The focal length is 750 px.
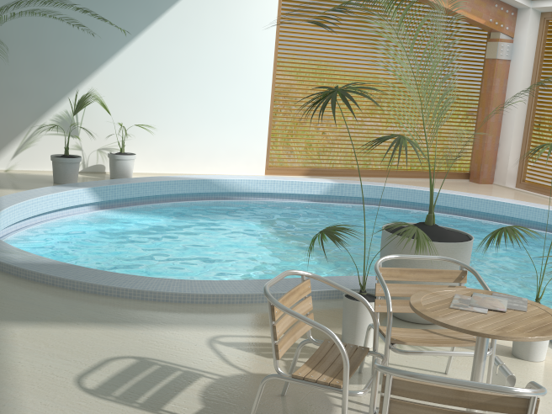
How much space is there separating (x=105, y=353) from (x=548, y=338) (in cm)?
250

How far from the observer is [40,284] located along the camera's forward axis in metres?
5.60

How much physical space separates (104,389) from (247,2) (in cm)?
870

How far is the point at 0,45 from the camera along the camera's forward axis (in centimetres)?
1035

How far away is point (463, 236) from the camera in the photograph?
5497mm

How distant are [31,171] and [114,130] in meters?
1.35

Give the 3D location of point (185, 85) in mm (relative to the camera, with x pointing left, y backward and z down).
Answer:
(1392, -11454, -1867)

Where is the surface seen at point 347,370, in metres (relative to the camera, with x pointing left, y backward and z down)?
(-0.31, -3.28, 0.72)

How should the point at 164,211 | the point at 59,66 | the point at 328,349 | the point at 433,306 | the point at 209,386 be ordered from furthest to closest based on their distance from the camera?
the point at 59,66, the point at 164,211, the point at 209,386, the point at 328,349, the point at 433,306

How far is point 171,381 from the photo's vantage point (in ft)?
13.4

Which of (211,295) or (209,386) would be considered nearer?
(209,386)

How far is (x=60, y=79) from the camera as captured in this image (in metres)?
10.7

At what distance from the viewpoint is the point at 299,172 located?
498 inches

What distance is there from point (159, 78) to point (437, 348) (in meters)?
7.49

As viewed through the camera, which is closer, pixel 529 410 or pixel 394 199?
pixel 529 410

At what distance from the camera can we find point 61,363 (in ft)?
13.8

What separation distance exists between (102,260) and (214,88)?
16.2 feet

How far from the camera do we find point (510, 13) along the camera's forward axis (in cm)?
1301

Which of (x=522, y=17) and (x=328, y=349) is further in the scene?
(x=522, y=17)

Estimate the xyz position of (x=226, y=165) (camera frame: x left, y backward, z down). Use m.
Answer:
(0.79, -11.96, -0.67)

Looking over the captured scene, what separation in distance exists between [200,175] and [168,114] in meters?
1.09

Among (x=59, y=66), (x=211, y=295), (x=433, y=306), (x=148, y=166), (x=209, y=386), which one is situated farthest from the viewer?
(x=148, y=166)

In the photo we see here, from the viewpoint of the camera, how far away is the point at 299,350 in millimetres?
3968
